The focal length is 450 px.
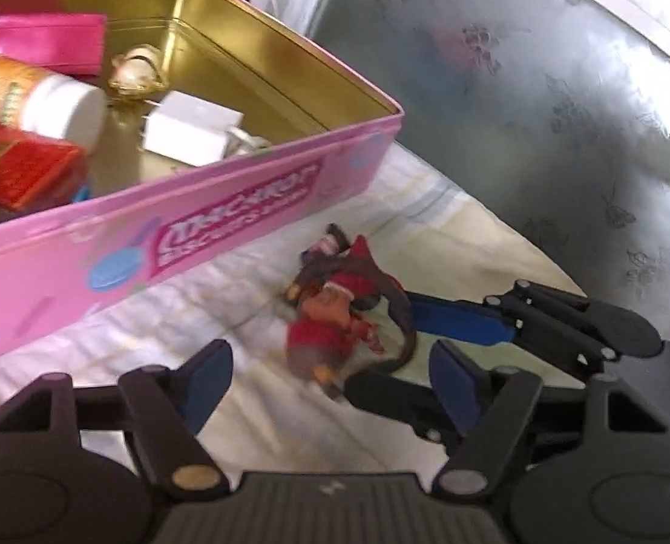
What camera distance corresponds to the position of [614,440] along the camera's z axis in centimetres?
6.4

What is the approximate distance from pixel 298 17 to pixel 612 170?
0.437 meters

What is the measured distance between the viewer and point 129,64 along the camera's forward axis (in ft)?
0.958

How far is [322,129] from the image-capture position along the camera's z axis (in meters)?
0.364

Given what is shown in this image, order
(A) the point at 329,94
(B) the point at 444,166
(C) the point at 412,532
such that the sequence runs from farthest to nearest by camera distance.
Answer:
(B) the point at 444,166
(A) the point at 329,94
(C) the point at 412,532

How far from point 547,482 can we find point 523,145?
1.560ft

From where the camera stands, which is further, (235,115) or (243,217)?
(235,115)

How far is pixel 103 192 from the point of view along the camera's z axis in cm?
23.3

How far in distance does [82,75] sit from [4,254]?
0.858 feet

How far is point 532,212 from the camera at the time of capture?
1.605 feet

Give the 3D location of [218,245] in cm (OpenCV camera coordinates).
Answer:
(-6.1, -1.3, 23.0)

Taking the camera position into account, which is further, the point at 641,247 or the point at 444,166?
the point at 444,166

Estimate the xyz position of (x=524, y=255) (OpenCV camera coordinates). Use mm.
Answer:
(160, -13, 356)

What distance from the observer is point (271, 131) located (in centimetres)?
34.7

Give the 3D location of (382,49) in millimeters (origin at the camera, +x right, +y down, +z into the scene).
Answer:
(59, -275, 506)

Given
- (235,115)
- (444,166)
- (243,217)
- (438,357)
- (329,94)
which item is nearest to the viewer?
(438,357)

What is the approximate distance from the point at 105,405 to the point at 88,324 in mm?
109

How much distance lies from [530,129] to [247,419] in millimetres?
429

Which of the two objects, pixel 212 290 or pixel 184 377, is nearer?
pixel 184 377

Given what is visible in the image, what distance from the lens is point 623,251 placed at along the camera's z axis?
439 millimetres

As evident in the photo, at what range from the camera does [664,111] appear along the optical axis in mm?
349

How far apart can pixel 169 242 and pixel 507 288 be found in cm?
24.0

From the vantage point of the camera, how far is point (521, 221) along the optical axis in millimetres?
504
